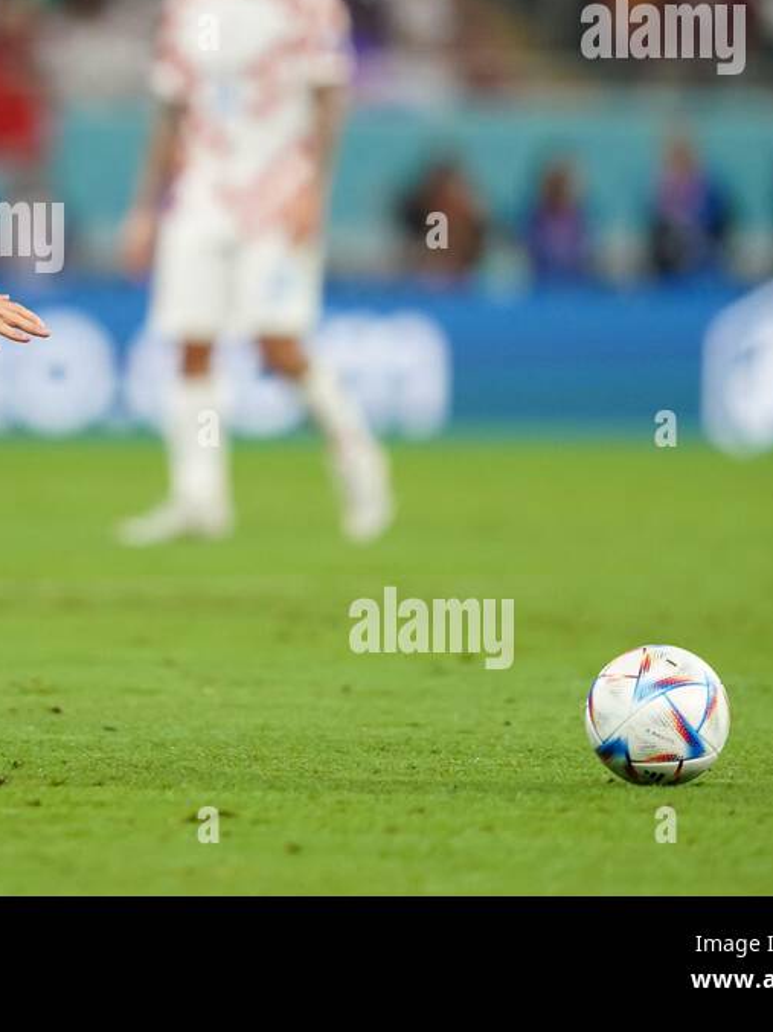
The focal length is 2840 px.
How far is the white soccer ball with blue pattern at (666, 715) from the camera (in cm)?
599.2
